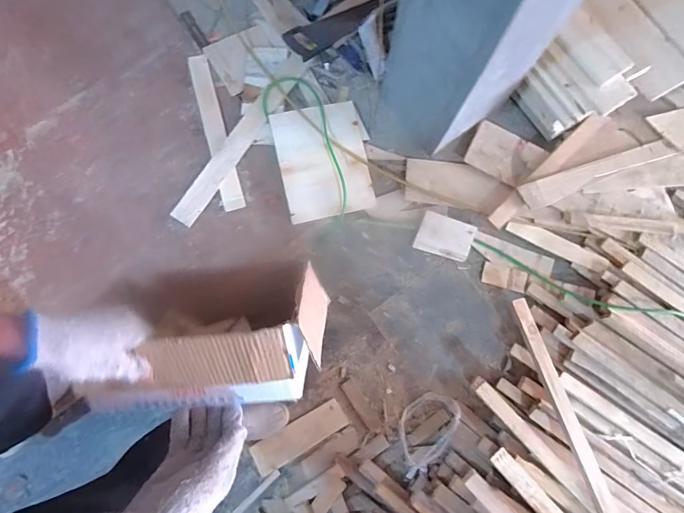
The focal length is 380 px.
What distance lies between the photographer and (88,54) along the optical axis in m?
1.27

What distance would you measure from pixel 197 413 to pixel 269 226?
70.3cm

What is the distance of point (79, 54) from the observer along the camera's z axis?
127.4 cm

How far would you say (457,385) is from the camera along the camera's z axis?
1.02m

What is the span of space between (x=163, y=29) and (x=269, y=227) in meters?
0.78

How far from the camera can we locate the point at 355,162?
1145 mm

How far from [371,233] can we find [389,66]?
47.3 centimetres

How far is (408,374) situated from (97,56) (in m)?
1.43

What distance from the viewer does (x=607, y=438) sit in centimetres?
93.1

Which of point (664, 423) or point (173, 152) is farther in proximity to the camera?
point (173, 152)

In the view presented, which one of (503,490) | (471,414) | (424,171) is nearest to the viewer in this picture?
(503,490)

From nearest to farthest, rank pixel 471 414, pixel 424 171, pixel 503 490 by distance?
pixel 503 490 < pixel 471 414 < pixel 424 171

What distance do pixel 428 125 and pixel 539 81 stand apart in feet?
1.01

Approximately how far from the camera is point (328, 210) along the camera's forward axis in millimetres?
1095

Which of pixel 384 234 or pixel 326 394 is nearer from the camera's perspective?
pixel 326 394

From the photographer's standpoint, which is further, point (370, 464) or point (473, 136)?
point (473, 136)

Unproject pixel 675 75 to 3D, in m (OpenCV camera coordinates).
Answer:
(0.924, -0.503, 1.046)

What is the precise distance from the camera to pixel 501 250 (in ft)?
3.57

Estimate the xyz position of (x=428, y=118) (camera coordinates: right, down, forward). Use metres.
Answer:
(0.231, -0.370, 1.009)

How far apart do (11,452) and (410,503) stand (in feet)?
3.29

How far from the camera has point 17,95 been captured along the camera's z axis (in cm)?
121.9

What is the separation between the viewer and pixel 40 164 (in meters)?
1.15

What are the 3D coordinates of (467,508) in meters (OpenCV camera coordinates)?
(0.278, 0.559, 0.836)
